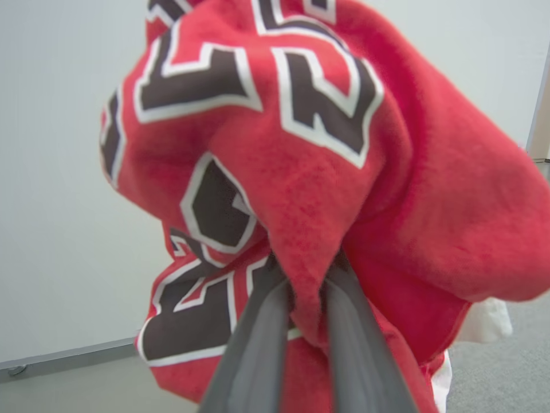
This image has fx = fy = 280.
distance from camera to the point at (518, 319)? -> 30.9 centimetres
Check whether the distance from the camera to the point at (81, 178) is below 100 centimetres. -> yes
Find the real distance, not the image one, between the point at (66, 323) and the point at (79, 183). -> 34.2 centimetres
